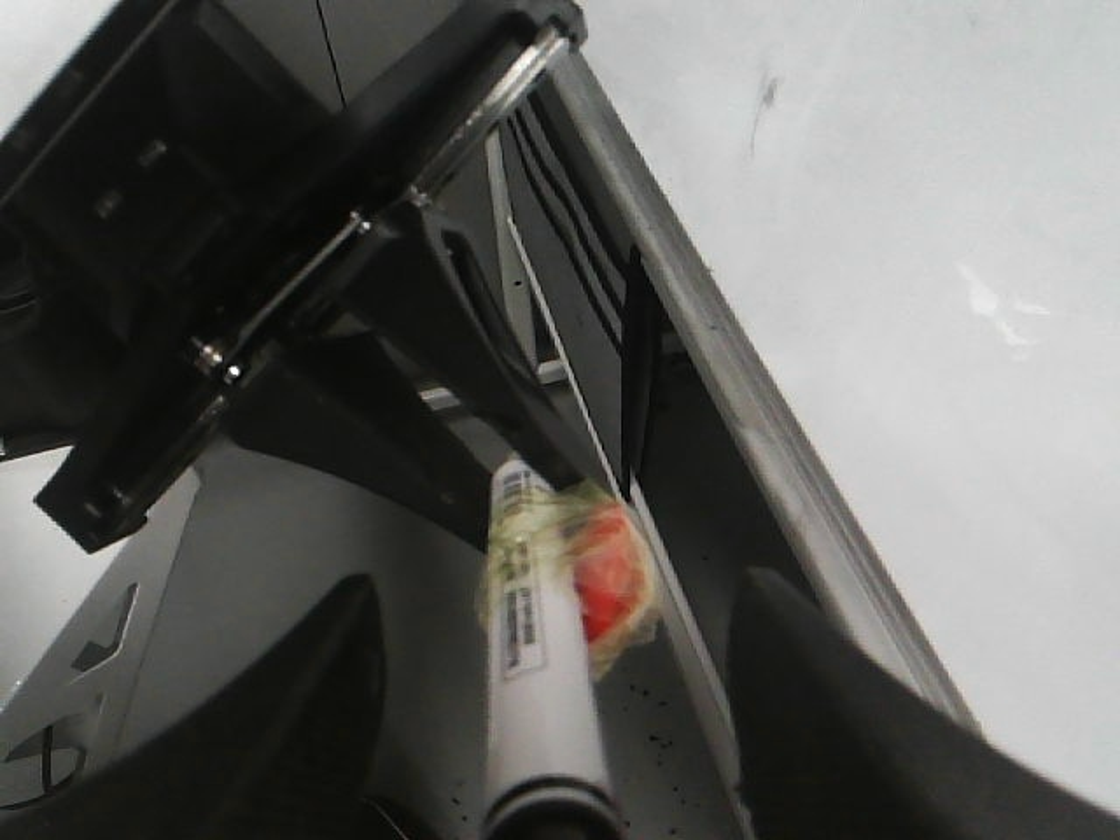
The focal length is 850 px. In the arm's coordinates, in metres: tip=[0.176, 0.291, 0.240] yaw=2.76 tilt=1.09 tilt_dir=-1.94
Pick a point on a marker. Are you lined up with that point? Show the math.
Marker: pixel (541, 683)
Spot straight below the gripper: (571, 635)
Error right in the picture ≈ -0.004 m
Error up in the picture ≈ -0.009 m
Picture right, in the arm's axes = (cos(yaw), sin(yaw)) = (cos(2.76), sin(2.76)) = (-0.928, 0.372)
Picture up, in the arm's axes = (-sin(yaw), cos(yaw)) = (-0.372, -0.928)
Move = error right × picture right + error up × picture up = -0.004 × (-0.928, 0.372) + (-0.009) × (-0.372, -0.928) = (0.007, 0.007) m
New position = tip + move = (0.176, 0.291) + (0.007, 0.007) = (0.183, 0.298) m
Length of the move = √(0.007² + 0.007²) = 0.010 m
Lined up (within 0.02 m)? 0.010 < 0.02, so yes
